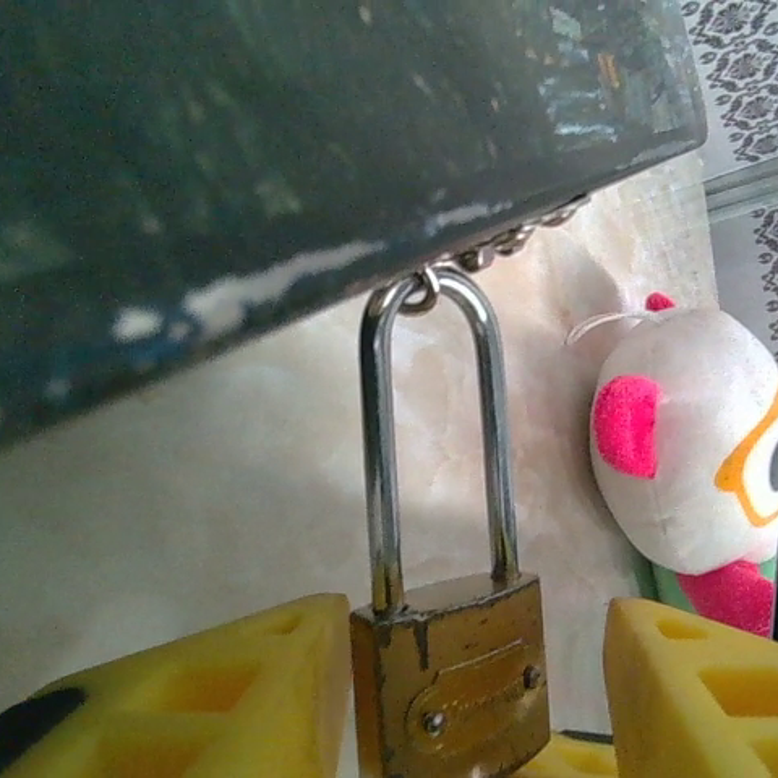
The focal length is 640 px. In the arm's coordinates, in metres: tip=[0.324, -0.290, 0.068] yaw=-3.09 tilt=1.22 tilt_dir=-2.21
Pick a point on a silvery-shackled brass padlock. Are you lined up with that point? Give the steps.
Silvery-shackled brass padlock: at (446, 655)
Where the gripper would land if lowered straight down: (479, 627)
Offset right in the image: about -0.008 m
Offset up in the image: about -0.004 m
Image right, in the arm's axes = (cos(yaw), sin(yaw)) = (cos(-3.09), sin(-3.09)) = (-0.999, -0.052)
Image up, in the arm's axes = (-sin(yaw), cos(yaw)) = (0.052, -0.999)
Move = offset right * image right + offset up * image up = -0.008 * (-0.999, -0.052) + (-0.004) * (0.052, -0.999) = (0.008, 0.004) m
Target = tip + move = (0.324, -0.290) + (0.008, 0.004) = (0.332, -0.286) m
Distance to move = sqrt(0.008^2 + 0.004^2) = 0.009 m
Lined up (within 0.02 m)? 0.009 < 0.02, so yes
